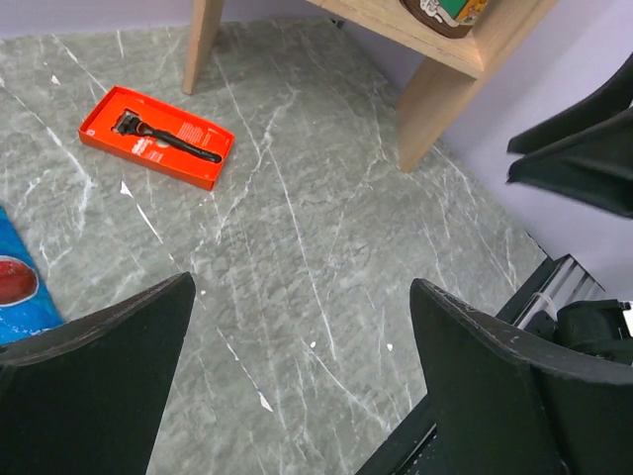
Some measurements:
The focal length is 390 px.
<question>How far in front of the end effector tip, along its axis, is the orange box @ <161, 157>?</question>
<answer>31.4 centimeters ahead.</answer>
<question>Fingertips to the blue chip bag @ <27, 309>, what's the distance?</question>
<answer>Looks like 32.2 centimeters.</answer>
<question>Which way should the end effector shift to line up with the orange box @ <161, 157>, left or right?</question>
<answer>Left, I think.</answer>
